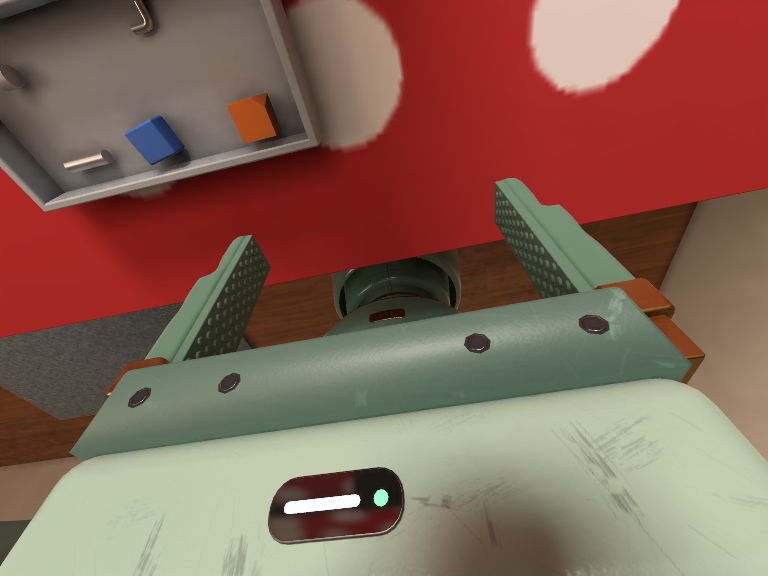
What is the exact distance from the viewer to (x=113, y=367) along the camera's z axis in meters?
1.720

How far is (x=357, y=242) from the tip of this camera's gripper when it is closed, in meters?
0.236

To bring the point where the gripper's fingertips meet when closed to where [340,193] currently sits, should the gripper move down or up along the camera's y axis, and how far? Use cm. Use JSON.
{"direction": "up", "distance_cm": 7.3}

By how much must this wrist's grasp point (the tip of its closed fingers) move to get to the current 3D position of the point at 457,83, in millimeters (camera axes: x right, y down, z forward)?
(70, -152, 131)

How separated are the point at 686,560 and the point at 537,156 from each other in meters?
0.355

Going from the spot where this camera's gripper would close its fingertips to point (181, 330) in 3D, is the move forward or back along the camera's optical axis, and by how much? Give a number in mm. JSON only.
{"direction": "back", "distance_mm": 47}

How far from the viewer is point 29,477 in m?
2.368

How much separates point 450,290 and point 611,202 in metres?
0.579

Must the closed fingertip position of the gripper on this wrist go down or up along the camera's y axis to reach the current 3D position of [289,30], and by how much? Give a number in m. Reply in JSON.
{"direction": "up", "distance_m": 0.173}

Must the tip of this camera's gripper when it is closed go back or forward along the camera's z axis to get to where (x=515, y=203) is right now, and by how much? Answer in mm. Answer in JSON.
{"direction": "back", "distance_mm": 30}

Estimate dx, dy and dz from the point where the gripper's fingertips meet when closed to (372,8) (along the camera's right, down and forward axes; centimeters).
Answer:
(-0.4, -18.8, 9.8)

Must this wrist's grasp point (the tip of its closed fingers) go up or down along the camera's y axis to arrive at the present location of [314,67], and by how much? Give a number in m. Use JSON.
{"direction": "up", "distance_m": 0.158}

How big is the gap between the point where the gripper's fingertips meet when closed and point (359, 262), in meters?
0.253

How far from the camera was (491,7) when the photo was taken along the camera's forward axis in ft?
0.819

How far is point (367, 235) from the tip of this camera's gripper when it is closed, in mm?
230

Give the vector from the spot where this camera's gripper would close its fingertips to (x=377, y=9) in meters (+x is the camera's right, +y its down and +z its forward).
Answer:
(0.000, -0.188, 0.098)

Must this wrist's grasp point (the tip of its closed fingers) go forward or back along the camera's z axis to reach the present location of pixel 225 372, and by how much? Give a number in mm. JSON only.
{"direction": "back", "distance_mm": 82}

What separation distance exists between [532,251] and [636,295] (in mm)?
38

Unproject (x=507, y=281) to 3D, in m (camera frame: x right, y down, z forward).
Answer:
(0.557, -0.029, 1.443)

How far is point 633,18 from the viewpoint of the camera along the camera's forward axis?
256 mm
